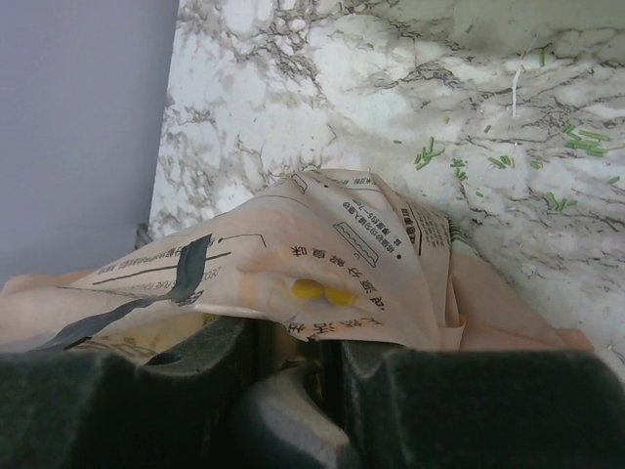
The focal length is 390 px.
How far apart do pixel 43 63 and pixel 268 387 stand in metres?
0.63

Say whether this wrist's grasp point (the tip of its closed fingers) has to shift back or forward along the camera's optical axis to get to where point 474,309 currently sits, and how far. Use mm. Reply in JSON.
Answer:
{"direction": "forward", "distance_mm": 46}

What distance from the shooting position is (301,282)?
11.7cm

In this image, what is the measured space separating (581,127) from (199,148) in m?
0.43

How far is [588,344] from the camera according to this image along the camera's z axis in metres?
0.18

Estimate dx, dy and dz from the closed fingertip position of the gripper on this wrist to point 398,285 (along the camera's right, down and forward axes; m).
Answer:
(0.040, 0.001, 0.004)

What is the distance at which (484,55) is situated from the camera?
0.718ft

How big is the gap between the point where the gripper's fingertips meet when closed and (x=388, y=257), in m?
0.04

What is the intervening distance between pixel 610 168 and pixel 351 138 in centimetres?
17.0

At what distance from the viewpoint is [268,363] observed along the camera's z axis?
0.12 m

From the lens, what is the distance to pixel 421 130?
25.1cm

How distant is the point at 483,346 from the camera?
7.51 inches

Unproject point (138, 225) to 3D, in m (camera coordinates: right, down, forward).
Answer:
(-0.317, -0.020, 0.690)

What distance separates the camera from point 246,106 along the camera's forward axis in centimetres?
41.4

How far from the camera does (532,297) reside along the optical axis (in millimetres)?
201

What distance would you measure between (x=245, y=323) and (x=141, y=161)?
0.63 metres

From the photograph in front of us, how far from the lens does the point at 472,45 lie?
0.22 metres

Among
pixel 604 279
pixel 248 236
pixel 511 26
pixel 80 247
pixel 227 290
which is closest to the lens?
pixel 227 290

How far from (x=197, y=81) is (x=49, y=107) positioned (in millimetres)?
227

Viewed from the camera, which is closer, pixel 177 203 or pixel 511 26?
pixel 511 26

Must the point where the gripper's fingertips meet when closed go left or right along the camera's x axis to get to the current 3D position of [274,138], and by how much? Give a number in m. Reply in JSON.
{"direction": "left", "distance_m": 0.032}

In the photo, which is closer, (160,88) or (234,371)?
(234,371)

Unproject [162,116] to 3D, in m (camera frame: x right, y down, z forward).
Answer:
(-0.252, -0.199, 0.636)

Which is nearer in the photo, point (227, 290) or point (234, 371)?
point (234, 371)

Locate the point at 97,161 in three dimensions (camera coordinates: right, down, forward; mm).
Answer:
(-346, -119, 607)

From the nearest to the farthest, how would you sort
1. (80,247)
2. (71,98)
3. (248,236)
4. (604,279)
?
(248,236)
(604,279)
(71,98)
(80,247)

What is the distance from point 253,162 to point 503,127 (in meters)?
0.26
